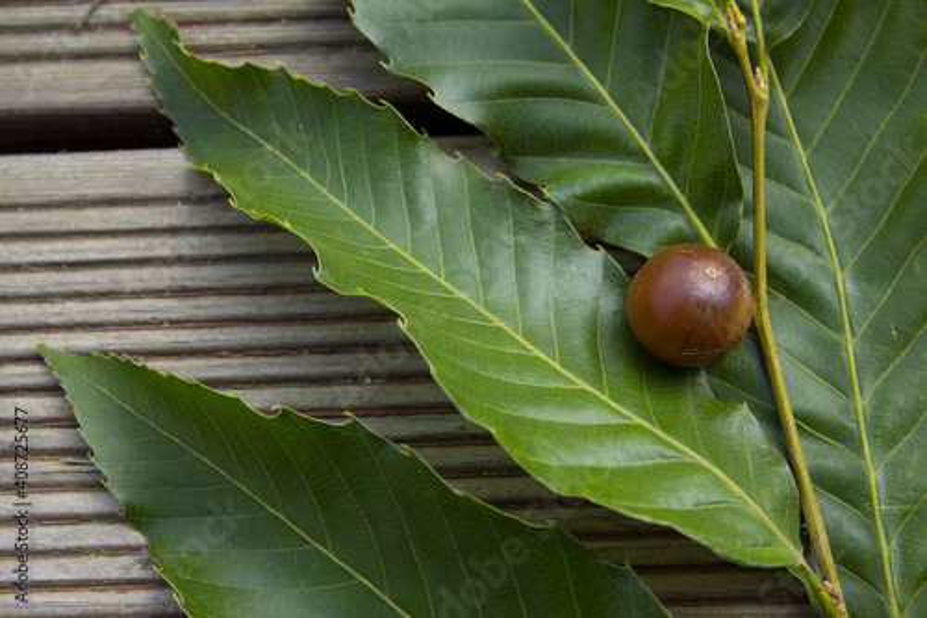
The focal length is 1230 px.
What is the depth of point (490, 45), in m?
0.224
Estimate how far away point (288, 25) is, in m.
0.256
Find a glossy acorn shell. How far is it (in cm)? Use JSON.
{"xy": [690, 305], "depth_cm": 20.4}
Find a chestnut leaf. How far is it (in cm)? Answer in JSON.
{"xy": [317, 513], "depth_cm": 20.9}
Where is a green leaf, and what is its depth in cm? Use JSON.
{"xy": [488, 301], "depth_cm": 20.9}
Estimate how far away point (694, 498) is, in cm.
19.8
